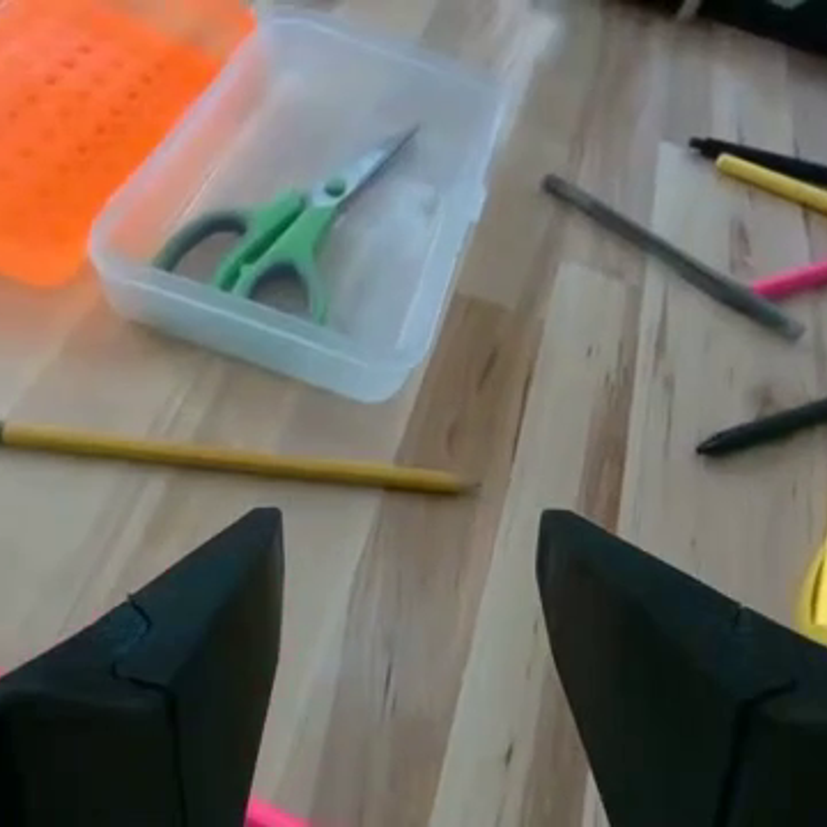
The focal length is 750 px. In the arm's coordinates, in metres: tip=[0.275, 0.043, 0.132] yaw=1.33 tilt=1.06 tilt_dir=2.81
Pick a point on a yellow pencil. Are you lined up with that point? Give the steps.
Yellow pencil: pixel (198, 455)
Going straight down, the gripper lands at: (313, 790)
Offset right in the image ≈ -0.047 m
Offset up in the image ≈ 0.104 m
Image right, in the arm's axes = (cos(yaw), sin(yaw)) = (cos(1.33), sin(1.33)) = (0.238, 0.971)
Image up, in the arm's axes = (-sin(yaw), cos(yaw)) = (-0.971, 0.238)
Move = offset right * image right + offset up * image up = -0.047 * (0.238, 0.971) + 0.104 * (-0.971, 0.238) = (-0.112, -0.021) m
Goal = tip + move = (0.275, 0.043) + (-0.112, -0.021) = (0.163, 0.022) m
Length of the move = sqrt((-0.112)^2 + (-0.021)^2) = 0.114 m
Lined up (within 0.02 m)? 0.114 >= 0.02, so no
